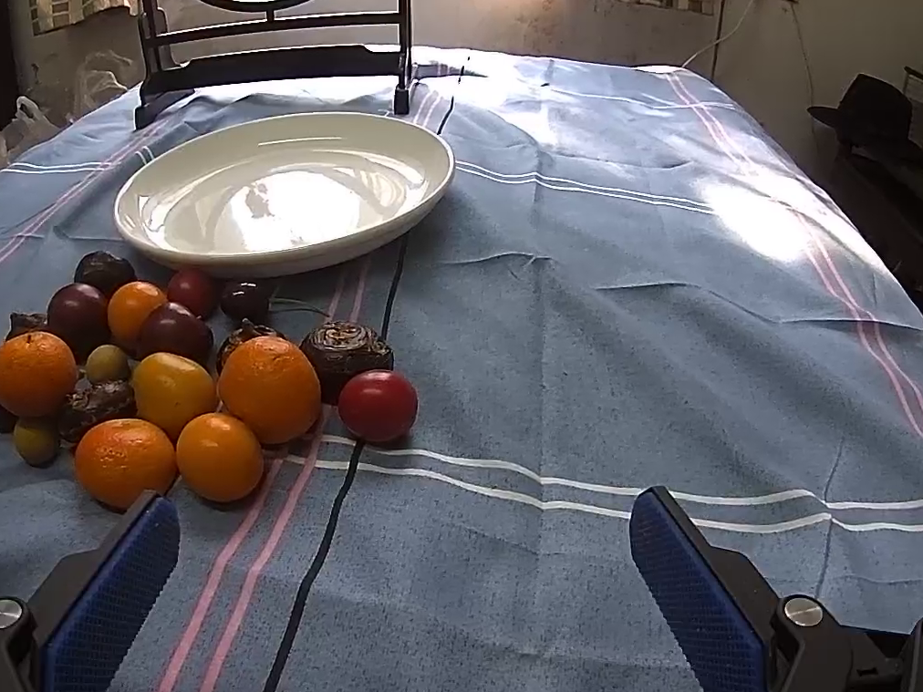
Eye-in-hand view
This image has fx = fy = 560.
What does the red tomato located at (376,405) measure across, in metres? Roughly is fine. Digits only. 0.03
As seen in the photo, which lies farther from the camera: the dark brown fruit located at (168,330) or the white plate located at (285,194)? white plate
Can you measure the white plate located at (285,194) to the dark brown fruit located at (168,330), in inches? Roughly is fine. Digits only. 8
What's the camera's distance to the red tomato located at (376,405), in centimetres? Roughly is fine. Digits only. 23
